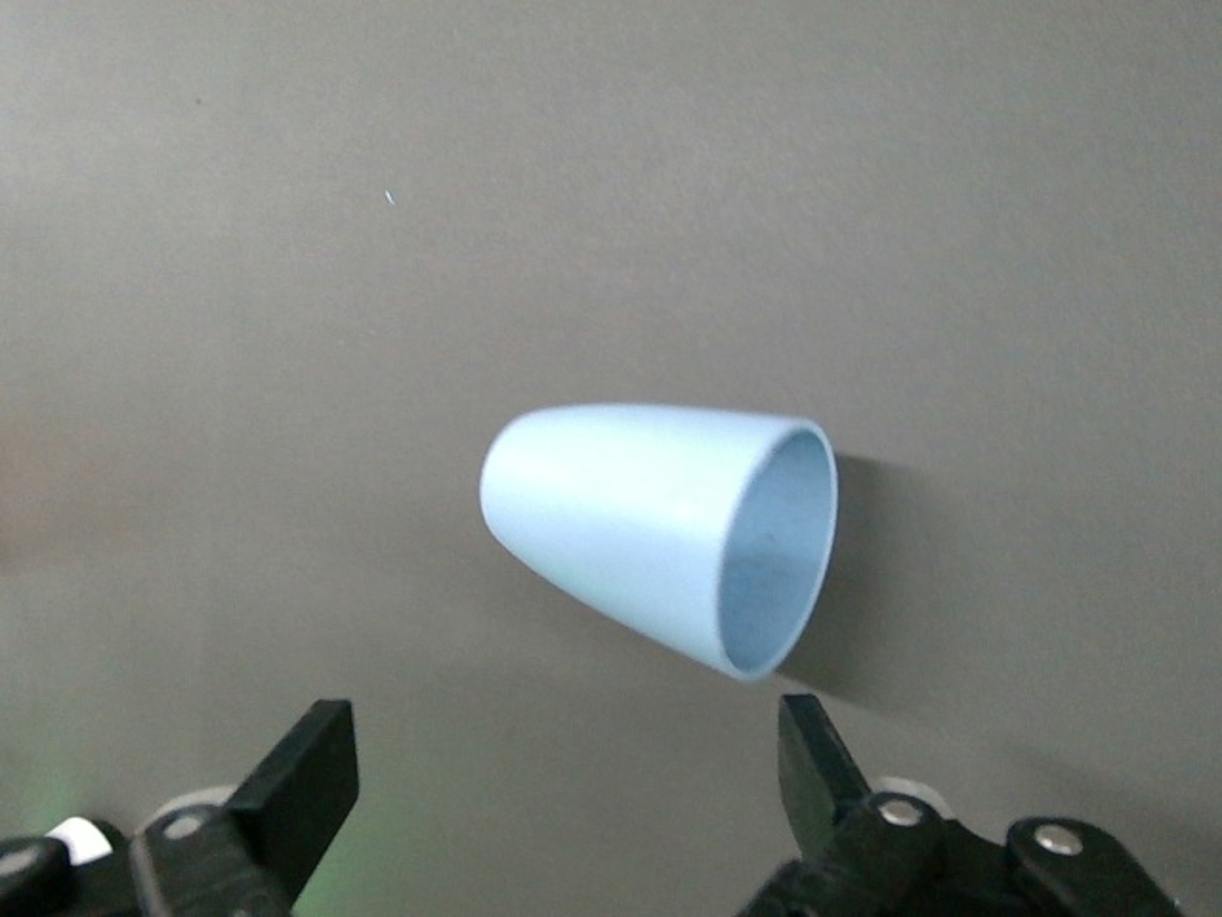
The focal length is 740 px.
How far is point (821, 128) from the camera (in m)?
0.25
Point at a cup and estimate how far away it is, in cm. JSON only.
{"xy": [684, 520], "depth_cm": 19.8}
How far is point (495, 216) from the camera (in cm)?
32.3
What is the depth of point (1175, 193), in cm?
19.7
